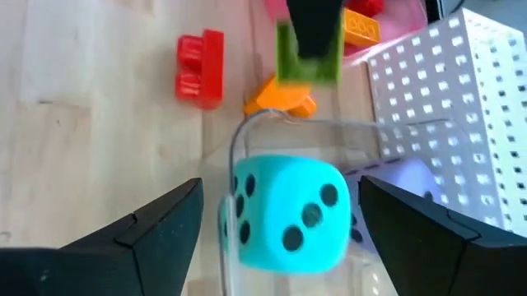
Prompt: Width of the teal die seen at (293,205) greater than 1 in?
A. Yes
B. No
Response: A

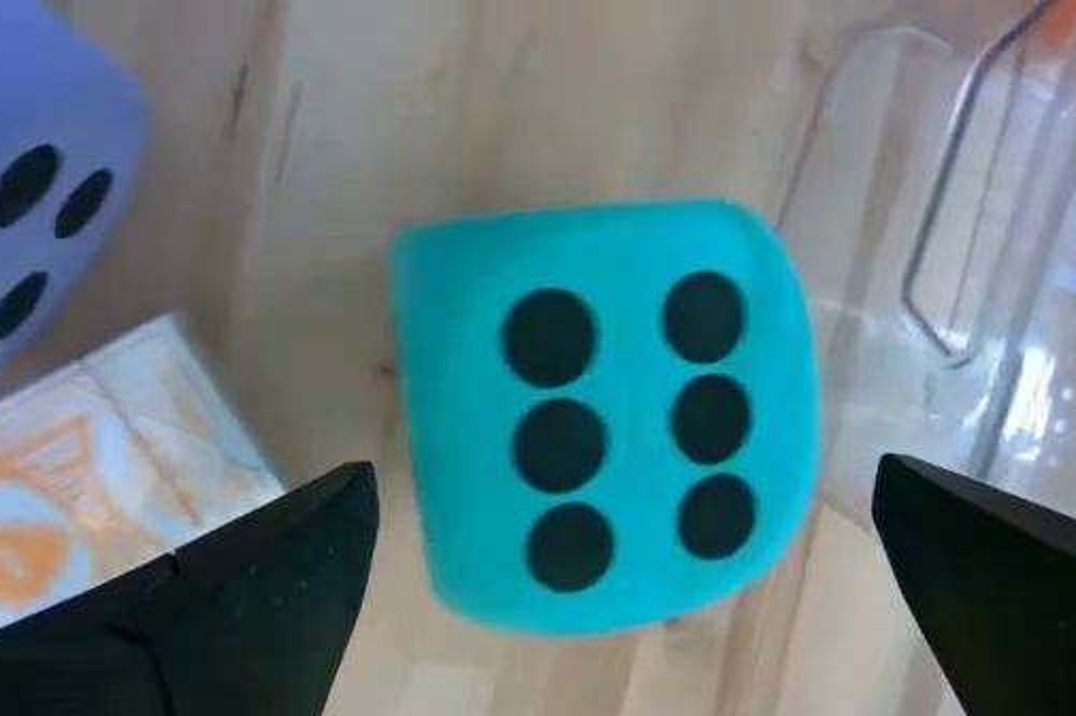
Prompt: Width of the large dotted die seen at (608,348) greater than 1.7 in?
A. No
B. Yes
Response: B

